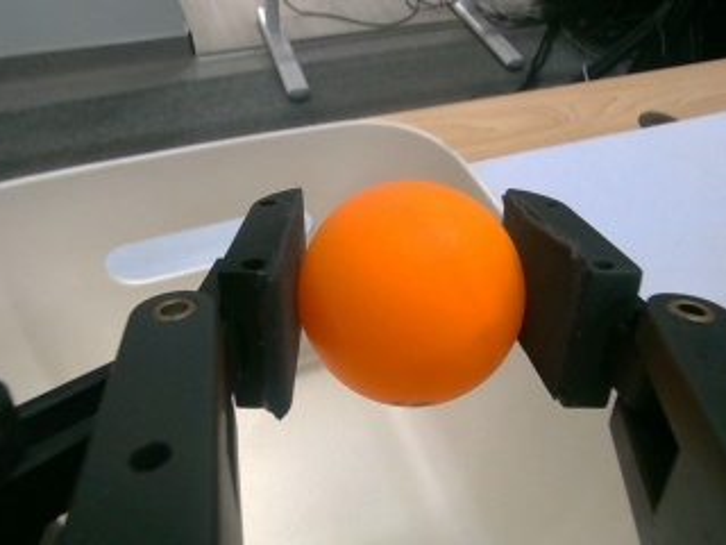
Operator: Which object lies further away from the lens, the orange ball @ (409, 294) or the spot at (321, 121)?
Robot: spot at (321, 121)
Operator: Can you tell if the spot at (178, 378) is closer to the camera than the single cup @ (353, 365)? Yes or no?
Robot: no single cup in view
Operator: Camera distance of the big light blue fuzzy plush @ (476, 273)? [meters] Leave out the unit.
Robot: no big light blue fuzzy plush in view
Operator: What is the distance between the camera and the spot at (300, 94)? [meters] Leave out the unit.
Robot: 1.51
